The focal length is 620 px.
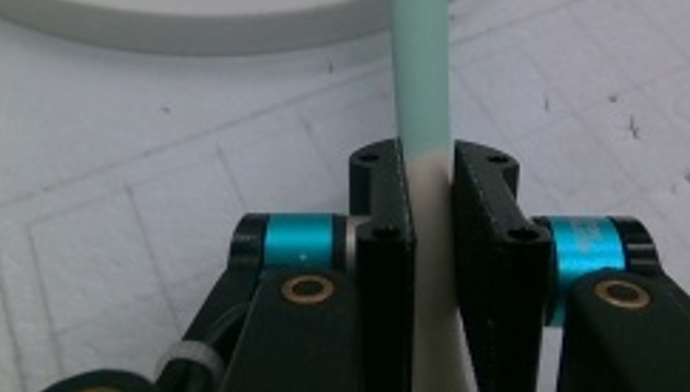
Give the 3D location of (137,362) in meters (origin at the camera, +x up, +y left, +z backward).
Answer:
(-0.029, 0.036, -0.111)

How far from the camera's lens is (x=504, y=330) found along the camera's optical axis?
7.8 centimetres

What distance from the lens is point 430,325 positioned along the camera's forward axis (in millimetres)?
94

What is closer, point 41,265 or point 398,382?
point 398,382

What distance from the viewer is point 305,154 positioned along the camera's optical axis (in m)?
0.135

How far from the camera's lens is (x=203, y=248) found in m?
0.122

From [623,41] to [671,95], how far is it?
0.020 m

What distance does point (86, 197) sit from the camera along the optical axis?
0.416 ft

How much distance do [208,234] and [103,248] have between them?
0.065 ft

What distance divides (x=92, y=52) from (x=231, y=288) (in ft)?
0.306

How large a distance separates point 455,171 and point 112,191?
0.071 meters

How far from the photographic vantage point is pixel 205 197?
128 mm

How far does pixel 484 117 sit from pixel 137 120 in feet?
0.257

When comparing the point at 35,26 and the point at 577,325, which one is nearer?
the point at 577,325

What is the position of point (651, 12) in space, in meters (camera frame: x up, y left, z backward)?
(0.051, -0.085, -0.165)

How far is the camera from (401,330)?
0.078 meters

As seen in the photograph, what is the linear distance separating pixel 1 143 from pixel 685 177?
0.151 m

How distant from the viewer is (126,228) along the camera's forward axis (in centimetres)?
12.4

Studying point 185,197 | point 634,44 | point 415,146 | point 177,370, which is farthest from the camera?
point 634,44

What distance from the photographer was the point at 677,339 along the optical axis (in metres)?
0.061

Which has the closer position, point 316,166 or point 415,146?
point 415,146

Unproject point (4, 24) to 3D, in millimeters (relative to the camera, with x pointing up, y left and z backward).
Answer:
(42, 82, -149)

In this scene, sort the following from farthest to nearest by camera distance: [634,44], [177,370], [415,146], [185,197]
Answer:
[634,44] > [185,197] > [415,146] > [177,370]
